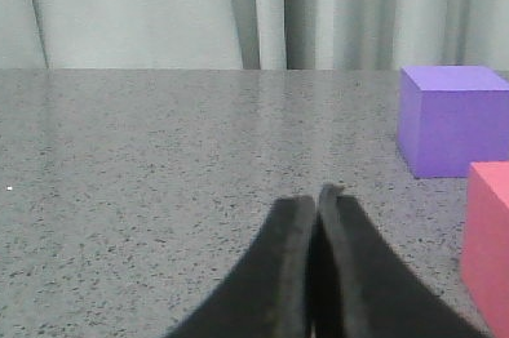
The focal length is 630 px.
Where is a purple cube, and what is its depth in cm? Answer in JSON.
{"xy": [457, 110], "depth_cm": 39.7}
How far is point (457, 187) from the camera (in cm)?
39.7
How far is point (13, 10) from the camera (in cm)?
62.3
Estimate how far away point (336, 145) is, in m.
0.463
